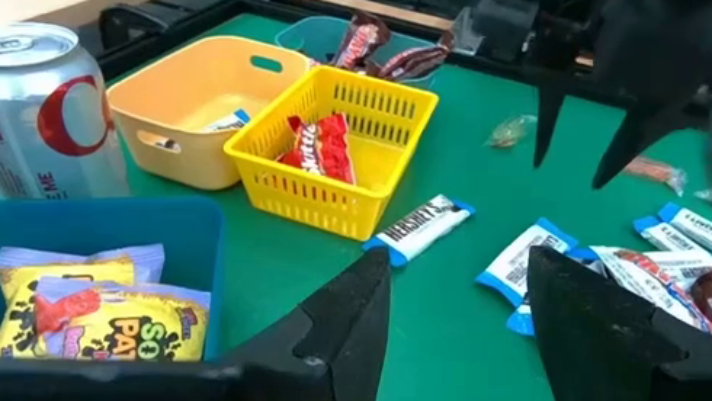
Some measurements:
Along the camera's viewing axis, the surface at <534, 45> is 26.2 cm out.
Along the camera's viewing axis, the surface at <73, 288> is 23.8 cm out.
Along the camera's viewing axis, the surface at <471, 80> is 55.3 cm out.
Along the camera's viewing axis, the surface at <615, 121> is 50.8 cm out.
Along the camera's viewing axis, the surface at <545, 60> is 26.1 cm out.
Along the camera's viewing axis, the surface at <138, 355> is 22.7 cm out.
